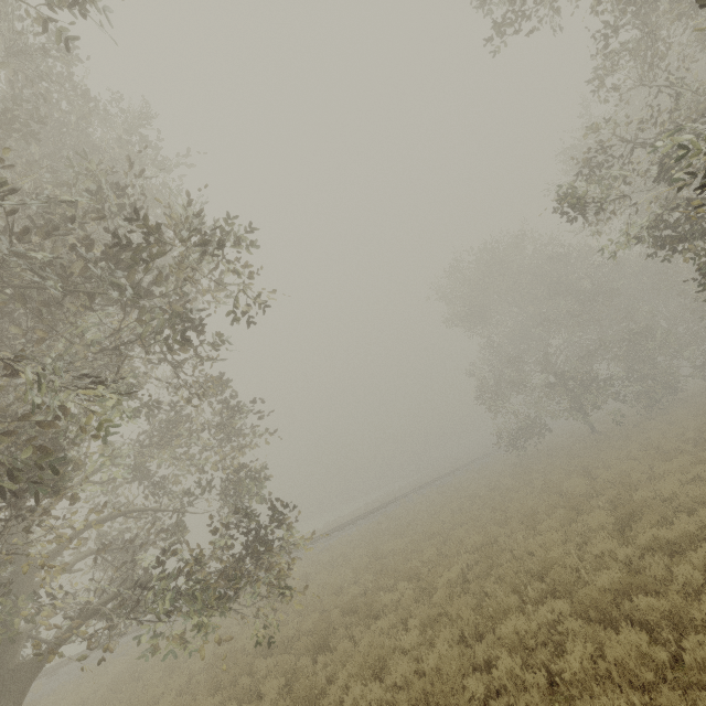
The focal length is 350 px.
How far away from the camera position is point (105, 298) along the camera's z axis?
6211 millimetres

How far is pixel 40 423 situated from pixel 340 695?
691cm

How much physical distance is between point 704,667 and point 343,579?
12289 mm

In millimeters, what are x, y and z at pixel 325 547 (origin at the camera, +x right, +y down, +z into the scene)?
(-1816, 13082, 23719)

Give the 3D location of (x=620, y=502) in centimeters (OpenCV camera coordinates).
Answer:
(842, 471, 1112)

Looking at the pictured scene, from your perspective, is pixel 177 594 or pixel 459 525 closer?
pixel 177 594

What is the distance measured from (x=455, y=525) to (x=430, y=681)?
11.1m

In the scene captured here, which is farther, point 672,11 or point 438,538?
point 438,538

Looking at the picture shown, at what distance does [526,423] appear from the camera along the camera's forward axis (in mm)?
26750

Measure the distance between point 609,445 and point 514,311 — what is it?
13043mm

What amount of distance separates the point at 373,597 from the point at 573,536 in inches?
240

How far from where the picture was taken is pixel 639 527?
8258 millimetres

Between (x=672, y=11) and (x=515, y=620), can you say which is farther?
(x=672, y=11)

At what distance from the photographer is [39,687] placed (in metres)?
15.4

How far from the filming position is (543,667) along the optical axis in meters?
5.59

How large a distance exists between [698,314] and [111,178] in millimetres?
34555

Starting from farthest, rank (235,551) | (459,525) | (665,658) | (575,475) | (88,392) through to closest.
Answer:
(235,551), (459,525), (575,475), (665,658), (88,392)

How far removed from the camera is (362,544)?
19.8 meters

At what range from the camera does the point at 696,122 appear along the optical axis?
723 cm

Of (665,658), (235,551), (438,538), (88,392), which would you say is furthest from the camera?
(235,551)

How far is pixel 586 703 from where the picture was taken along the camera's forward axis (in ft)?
14.8

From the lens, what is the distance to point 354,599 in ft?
35.8
